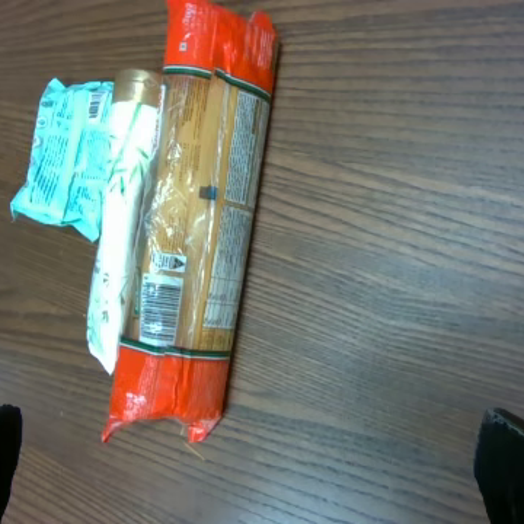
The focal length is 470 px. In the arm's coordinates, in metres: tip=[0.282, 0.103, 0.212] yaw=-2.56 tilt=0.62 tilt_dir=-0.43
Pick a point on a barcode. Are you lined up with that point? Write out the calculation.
Barcode: pixel (159, 286)
Spot straight below the gripper: (368, 343)
Offset right in the picture ≈ -0.123 m
Offset up in the picture ≈ 0.035 m
Picture right, in the arm's axes = (cos(yaw), sin(yaw)) = (cos(-2.56), sin(-2.56)) = (-0.836, -0.549)
Picture up, in the arm's axes = (-sin(yaw), cos(yaw)) = (0.549, -0.836)
Move = offset right * picture right + offset up * picture up = -0.123 * (-0.836, -0.549) + 0.035 * (0.549, -0.836) = (0.122, 0.038) m
New position = tip + move = (0.282, 0.103) + (0.122, 0.038) = (0.404, 0.141) m
Distance to move = sqrt(0.122^2 + 0.038^2) = 0.128 m
Lined up (within 0.02 m)? 0.128 >= 0.02, so no
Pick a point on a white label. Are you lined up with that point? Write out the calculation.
White label: pixel (230, 253)
Spot straight below the gripper: (368, 343)
Offset right in the picture ≈ -0.087 m
Offset up in the picture ≈ 0.059 m
Picture right, in the arm's axes = (cos(yaw), sin(yaw)) = (cos(-2.56), sin(-2.56)) = (-0.836, -0.549)
Picture up, in the arm's axes = (-sin(yaw), cos(yaw)) = (0.549, -0.836)
Move = offset right * picture right + offset up * picture up = -0.087 * (-0.836, -0.549) + 0.059 * (0.549, -0.836) = (0.105, -0.002) m
New position = tip + move = (0.282, 0.103) + (0.105, -0.002) = (0.387, 0.101) m
Distance to move = sqrt(0.105^2 + (-0.002)^2) = 0.105 m
Lined up (within 0.02 m)? 0.105 >= 0.02, so no
